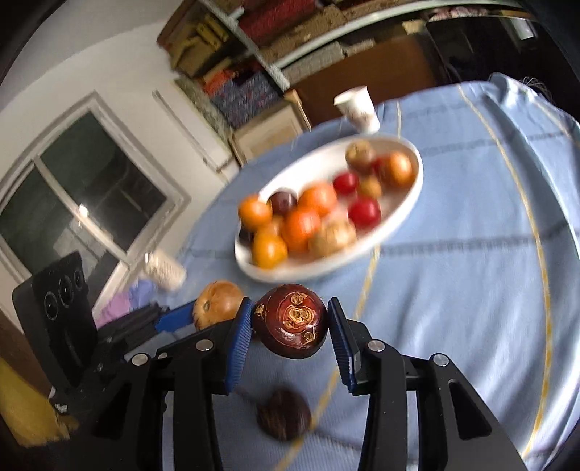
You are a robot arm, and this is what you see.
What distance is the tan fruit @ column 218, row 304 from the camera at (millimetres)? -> Around 148 millimetres.
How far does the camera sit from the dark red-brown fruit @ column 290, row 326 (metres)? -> Around 0.108 metres.
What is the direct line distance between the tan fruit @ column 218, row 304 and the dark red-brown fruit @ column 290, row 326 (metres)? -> Around 0.065 metres.
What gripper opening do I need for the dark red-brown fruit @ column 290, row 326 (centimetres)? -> Around 3.9 centimetres.
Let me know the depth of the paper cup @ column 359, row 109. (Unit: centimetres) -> Around 35.0 centimetres.
